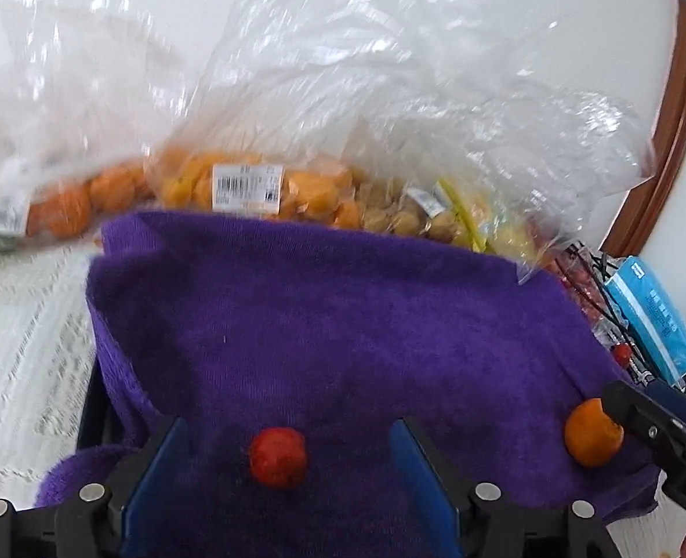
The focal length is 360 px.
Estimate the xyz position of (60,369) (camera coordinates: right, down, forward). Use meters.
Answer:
(-0.140, 0.041, 0.132)

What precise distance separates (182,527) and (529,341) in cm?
26.6

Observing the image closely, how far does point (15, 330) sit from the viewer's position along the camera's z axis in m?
0.137

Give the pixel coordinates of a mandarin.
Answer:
(593, 433)

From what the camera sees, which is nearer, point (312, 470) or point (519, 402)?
point (312, 470)

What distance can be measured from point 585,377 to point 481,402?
0.372ft

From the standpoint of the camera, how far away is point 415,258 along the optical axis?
252mm

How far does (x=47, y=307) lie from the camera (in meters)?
0.156

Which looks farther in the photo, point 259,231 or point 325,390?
point 259,231

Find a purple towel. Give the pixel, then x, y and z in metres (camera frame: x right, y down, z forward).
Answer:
[325,332], at (-0.010, 0.030, 0.201)

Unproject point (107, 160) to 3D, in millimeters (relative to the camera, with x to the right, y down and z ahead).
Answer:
(-112, -64, 142)

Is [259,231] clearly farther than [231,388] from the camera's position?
Yes

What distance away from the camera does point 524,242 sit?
25.5 centimetres

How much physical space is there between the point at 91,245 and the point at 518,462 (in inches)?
12.19

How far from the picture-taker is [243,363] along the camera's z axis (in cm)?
16.8

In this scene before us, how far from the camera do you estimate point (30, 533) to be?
3.9 centimetres

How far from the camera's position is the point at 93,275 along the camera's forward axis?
0.121m

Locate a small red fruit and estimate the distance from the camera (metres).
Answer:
(277, 456), 0.115 metres

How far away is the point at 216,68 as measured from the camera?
0.143 metres

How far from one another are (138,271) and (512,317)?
0.269 m
